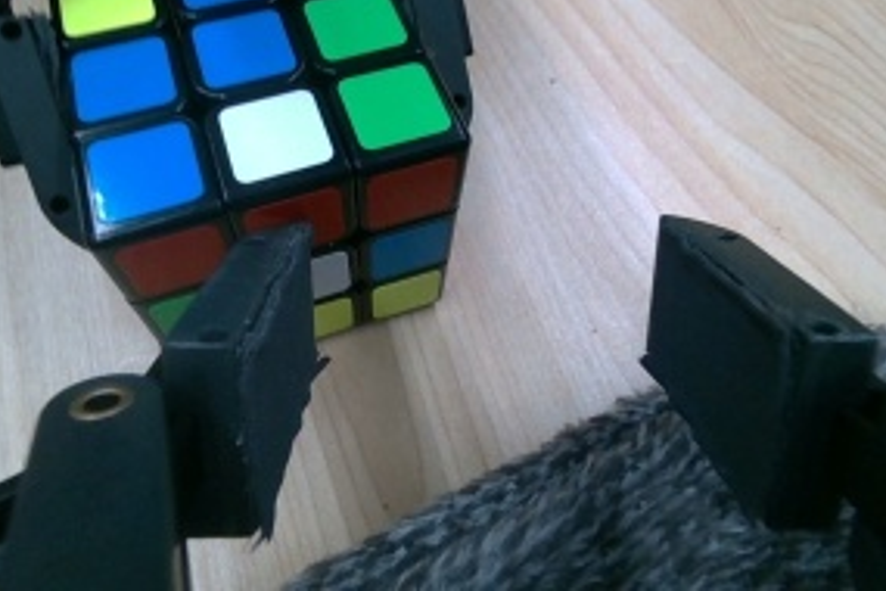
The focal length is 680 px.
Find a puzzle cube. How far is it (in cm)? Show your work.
Position in the image: (262, 116)
Edge pixels: (79, 176), (452, 106)
Size in the image = sqrt((452 - 79)^2 + (176 - 106)^2) = 380 px
Real size ≈ 4.7 cm
Depth = focal length * real size / size in the image = 680 * 4.7 / 380 = 8.4 cm
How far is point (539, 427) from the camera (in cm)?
13.8
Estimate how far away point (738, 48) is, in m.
0.196
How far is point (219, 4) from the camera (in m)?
0.095
